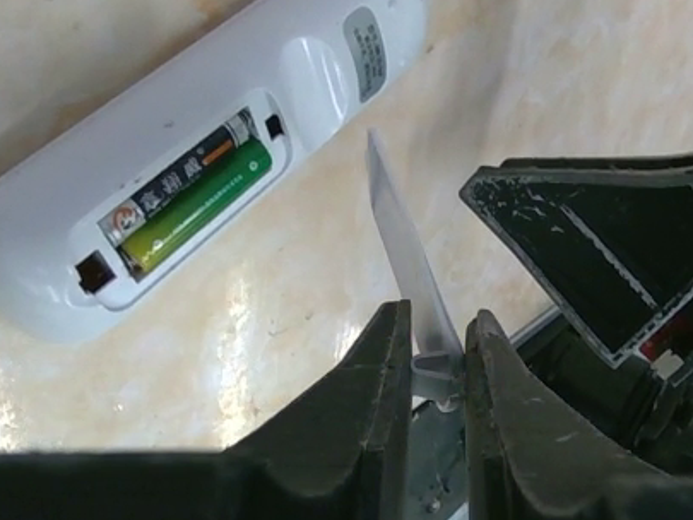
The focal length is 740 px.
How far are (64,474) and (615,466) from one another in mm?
55

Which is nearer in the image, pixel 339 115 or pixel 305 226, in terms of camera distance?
pixel 339 115

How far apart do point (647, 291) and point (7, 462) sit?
0.732 feet

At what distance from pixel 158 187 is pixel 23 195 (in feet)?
0.090

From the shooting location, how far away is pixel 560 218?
0.797ft

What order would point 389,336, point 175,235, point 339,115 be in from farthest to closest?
point 339,115, point 175,235, point 389,336

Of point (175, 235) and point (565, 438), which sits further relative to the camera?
point (175, 235)

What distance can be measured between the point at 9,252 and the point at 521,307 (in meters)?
0.322

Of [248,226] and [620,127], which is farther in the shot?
[620,127]

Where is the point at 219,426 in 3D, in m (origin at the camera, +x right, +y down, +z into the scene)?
(-0.042, 0.057, 0.261)

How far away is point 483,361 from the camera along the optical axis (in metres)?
0.110

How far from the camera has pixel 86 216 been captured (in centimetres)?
16.2

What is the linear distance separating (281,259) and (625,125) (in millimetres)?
288

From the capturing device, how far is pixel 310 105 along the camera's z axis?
19.5 cm

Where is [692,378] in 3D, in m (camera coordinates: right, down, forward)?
(0.114, 0.039, 0.232)

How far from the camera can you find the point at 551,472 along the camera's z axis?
2.79 inches

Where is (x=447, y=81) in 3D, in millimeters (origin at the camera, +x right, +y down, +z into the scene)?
(39, -68, 277)

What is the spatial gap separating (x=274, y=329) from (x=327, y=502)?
21.9 centimetres

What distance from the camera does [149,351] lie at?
22.2cm

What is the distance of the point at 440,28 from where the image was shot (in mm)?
260

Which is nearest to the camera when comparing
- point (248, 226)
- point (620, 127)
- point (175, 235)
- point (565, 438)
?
point (565, 438)

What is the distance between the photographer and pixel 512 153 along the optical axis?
1.124 feet

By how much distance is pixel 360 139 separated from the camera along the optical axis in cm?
25.4
